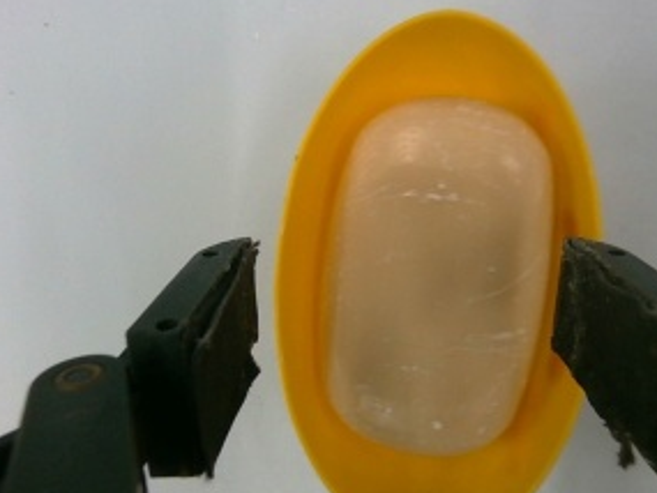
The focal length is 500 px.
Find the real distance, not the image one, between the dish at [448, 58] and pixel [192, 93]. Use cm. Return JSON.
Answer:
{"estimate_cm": 9.6}
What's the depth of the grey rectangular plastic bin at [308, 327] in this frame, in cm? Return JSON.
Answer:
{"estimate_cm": null}
